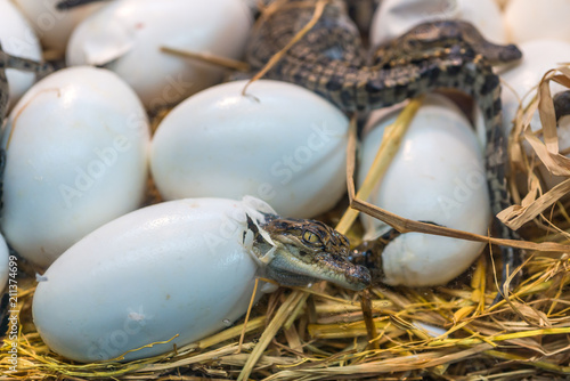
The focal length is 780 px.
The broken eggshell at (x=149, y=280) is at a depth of 8.7 in.
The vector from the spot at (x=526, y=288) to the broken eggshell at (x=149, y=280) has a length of 4.6 in.
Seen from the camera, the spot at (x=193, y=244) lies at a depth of 8.9 in.
